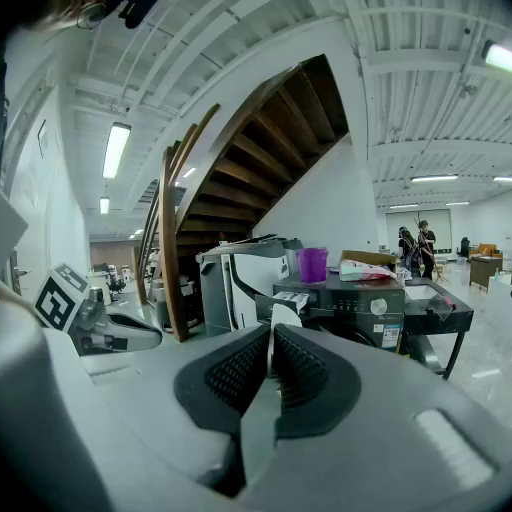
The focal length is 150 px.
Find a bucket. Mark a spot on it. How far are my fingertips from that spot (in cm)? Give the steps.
Where the fingertips would meet: at (267, 323), depth ≈ 10.7 cm
Bucket: at (312, 260), depth ≈ 74.8 cm
Ahead = object depth - fingertip depth = 74.8 - 10.7 = 64.1 cm
Right of the fingertips ≈ 18.8 cm
Down from the fingertips ≈ -1.2 cm
Total distance = sqrt(ahead^2 + right^2 + down^2) = sqrt(64.1^2 + 18.8^2 + (-1.2)^2) = 66.8 cm
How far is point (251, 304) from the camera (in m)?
0.99
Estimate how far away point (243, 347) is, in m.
0.07
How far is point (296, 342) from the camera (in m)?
0.08
